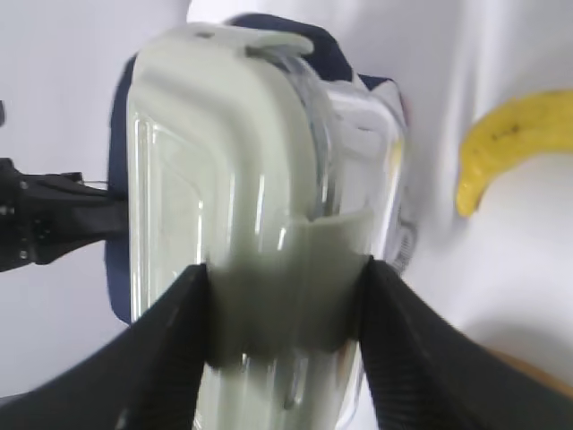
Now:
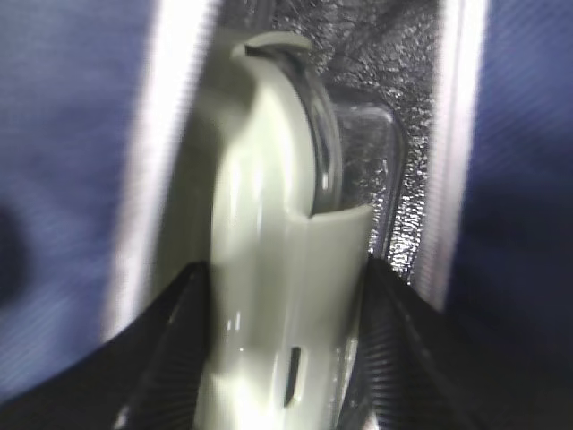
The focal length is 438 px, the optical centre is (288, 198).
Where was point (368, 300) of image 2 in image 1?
on the gripper
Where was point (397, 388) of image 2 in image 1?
on the gripper
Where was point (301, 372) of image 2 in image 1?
moved
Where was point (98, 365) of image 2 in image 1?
on the gripper
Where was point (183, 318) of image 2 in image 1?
on the gripper
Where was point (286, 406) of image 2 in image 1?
moved
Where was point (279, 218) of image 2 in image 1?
moved
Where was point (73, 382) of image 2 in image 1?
on the gripper
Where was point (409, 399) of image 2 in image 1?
on the gripper
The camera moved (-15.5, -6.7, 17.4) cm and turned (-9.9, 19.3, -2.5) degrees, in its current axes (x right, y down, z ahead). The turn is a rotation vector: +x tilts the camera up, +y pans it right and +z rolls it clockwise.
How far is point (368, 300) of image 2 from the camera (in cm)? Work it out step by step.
Match in image 1: it moves with the camera, so can't triangulate
Estimated depth ≈ 10.4 cm
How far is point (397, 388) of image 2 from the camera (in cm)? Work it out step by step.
Match in image 1: it moves with the camera, so can't triangulate
Estimated depth ≈ 8.4 cm
